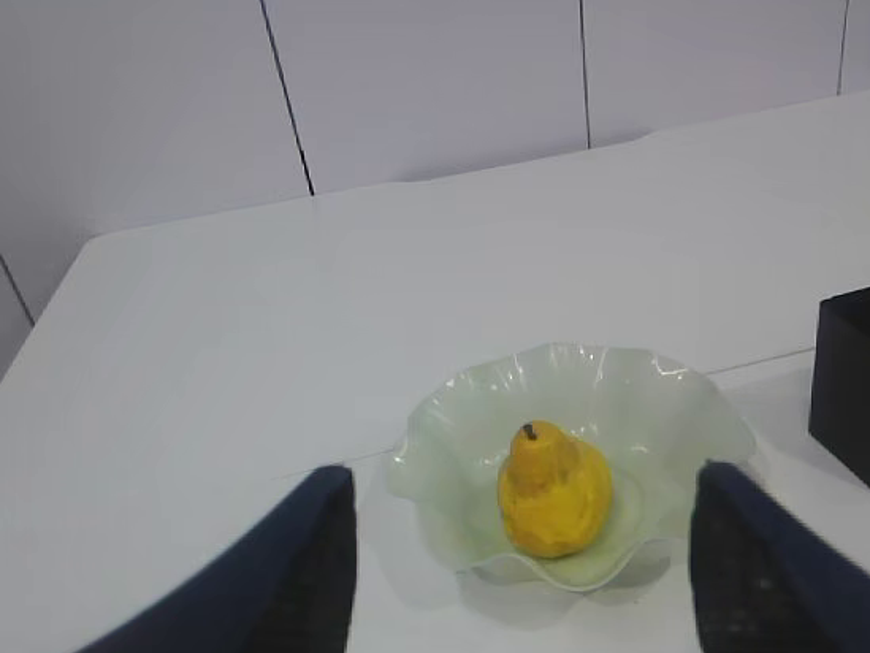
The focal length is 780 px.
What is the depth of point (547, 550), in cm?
44.5
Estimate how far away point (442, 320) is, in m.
0.737
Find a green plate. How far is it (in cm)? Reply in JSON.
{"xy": [683, 419], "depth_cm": 51.2}
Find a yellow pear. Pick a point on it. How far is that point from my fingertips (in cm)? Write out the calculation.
Where the fingertips would meet: pixel (522, 519), depth: about 12.0 cm
Yellow pear: pixel (555, 492), depth: about 43.4 cm
Forward = object depth - fingertip depth = 43.4 - 12.0 = 31.4 cm
Right of the fingertips: about 2.4 cm
Down from the fingertips: about 6.7 cm
Distance = sqrt(forward^2 + right^2 + down^2) = sqrt(31.4^2 + 2.4^2 + 6.7^2) = 32.2 cm
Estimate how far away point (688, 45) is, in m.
1.106
